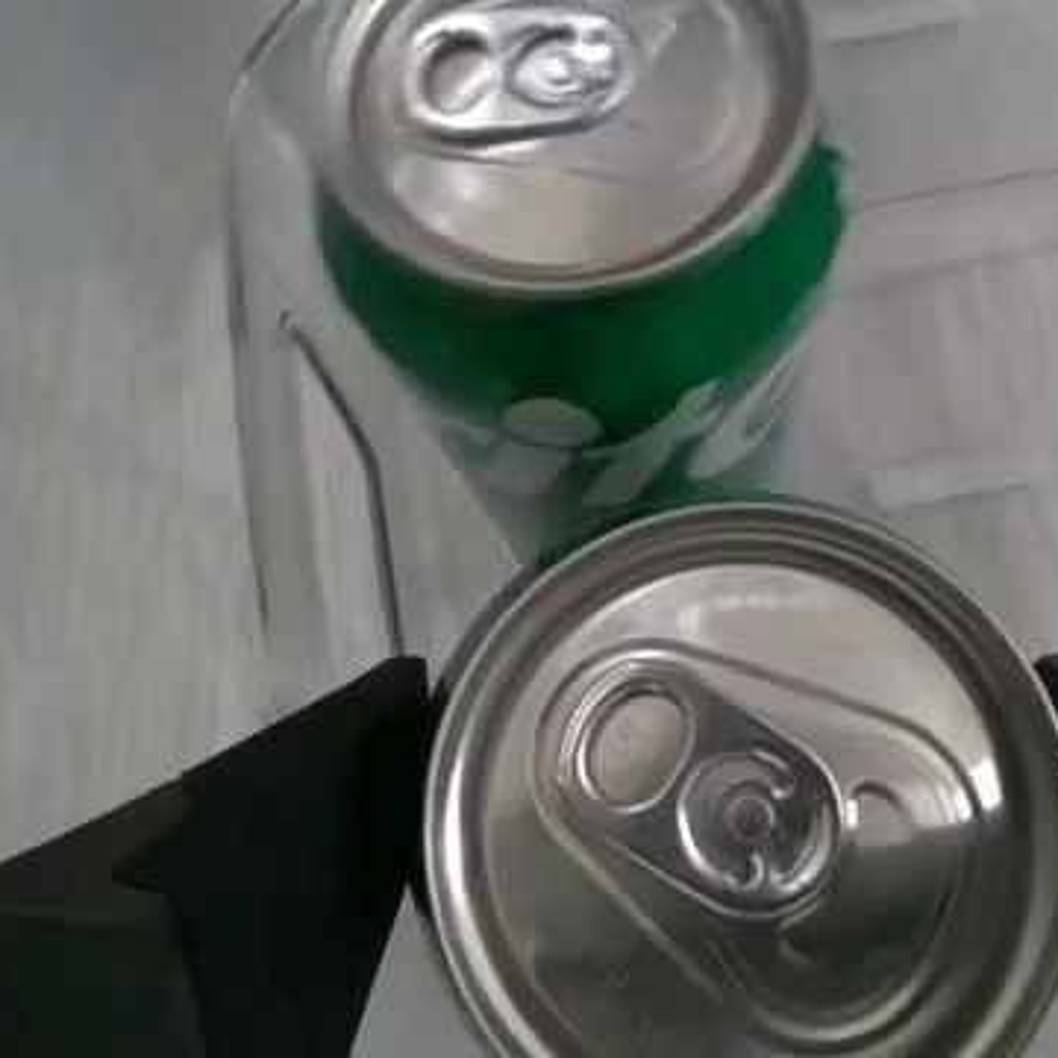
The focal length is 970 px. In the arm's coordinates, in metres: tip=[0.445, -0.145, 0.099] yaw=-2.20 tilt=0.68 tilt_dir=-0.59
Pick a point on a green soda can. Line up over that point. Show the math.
Green soda can: pixel (753, 789)
Going straight down, the gripper lands at: (735, 694)
Gap right in the picture ≈ 0.000 m
Gap up in the picture ≈ -0.012 m
Picture right, in the arm's axes = (cos(yaw), sin(yaw)) = (cos(-2.20), sin(-2.20)) = (-0.589, -0.808)
Picture up, in the arm's axes = (-sin(yaw), cos(yaw)) = (0.808, -0.589)
Move = gap right × picture right + gap up × picture up = 0.000 × (-0.589, -0.808) + (-0.012) × (0.808, -0.589) = (-0.010, 0.007) m
Goal = tip + move = (0.445, -0.145) + (-0.010, 0.007) = (0.435, -0.138) m
Length of the move = √((-0.010)² + 0.007²) = 0.012 m
Lined up already (within 0.02 m)? 0.012 < 0.02, so yes
